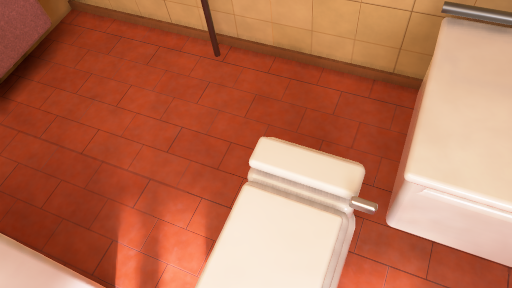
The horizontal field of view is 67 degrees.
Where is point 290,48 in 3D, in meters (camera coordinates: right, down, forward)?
(0.190, -0.525, 2.115)

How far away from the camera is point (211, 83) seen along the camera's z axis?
2.123 m

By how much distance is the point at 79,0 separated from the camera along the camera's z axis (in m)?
2.522

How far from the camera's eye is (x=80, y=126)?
80.58 inches

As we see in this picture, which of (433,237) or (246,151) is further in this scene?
(246,151)

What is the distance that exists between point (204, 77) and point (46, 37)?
3.754 feet

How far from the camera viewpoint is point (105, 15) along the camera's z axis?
2.509 m

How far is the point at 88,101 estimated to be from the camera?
2137 mm

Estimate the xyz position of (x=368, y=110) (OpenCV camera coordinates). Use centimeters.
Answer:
(56.4, -16.8, 192.7)

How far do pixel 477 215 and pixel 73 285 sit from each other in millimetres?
1310

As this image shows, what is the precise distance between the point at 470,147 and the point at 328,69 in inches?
42.16

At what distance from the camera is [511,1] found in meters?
1.449

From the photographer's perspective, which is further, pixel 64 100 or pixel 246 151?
pixel 64 100

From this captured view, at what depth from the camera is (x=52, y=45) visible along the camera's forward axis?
7.936 ft

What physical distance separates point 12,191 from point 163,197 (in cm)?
76.3

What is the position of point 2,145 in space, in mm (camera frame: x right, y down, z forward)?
(-1336, 8, 2028)

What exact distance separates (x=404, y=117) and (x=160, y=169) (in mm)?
1216

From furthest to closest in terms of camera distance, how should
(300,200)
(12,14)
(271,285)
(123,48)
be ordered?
(123,48)
(12,14)
(300,200)
(271,285)

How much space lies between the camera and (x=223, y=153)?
6.142ft

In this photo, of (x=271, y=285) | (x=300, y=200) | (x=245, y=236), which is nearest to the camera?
(x=271, y=285)

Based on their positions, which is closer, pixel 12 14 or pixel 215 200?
pixel 215 200

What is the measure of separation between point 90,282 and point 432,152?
1241 millimetres

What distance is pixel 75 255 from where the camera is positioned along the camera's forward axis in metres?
1.665
